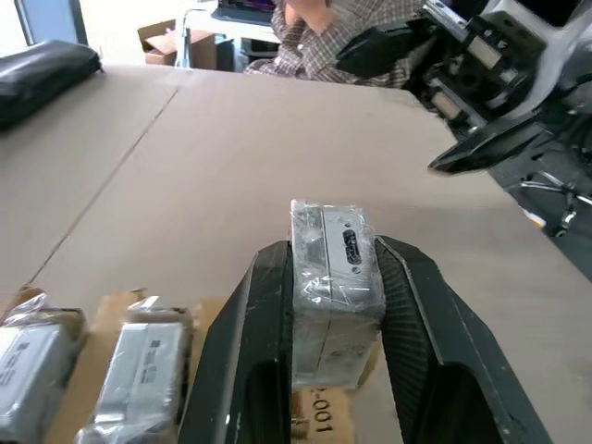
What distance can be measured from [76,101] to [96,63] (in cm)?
11.6

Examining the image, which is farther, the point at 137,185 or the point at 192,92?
the point at 192,92

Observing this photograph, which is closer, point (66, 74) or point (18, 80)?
point (18, 80)

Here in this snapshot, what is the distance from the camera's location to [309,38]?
0.819 metres

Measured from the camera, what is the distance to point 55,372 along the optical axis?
13.1 centimetres

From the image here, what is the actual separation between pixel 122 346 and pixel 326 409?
0.080m

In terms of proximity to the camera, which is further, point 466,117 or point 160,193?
point 160,193

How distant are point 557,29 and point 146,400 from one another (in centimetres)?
23.4

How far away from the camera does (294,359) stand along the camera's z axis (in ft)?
0.309

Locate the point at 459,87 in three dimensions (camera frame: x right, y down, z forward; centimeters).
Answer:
(8.9, -7.5, 19.5)

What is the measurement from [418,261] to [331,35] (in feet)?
2.738

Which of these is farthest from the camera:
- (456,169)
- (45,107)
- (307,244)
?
(45,107)

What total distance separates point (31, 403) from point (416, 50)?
0.236m

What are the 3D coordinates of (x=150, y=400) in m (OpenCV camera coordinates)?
(-0.049, 0.059, 0.122)

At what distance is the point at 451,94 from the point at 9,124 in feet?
1.348

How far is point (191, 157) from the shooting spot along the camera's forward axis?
0.352 m

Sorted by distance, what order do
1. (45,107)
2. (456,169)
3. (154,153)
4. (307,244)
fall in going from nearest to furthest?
(307,244) < (456,169) < (154,153) < (45,107)

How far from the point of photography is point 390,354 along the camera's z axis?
0.078 m

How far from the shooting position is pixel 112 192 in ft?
0.961

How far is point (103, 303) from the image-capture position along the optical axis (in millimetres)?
168

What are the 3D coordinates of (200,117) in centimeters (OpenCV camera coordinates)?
(-11.5, -13.0, 43.4)

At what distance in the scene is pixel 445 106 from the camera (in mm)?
203

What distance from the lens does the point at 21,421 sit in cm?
11.5
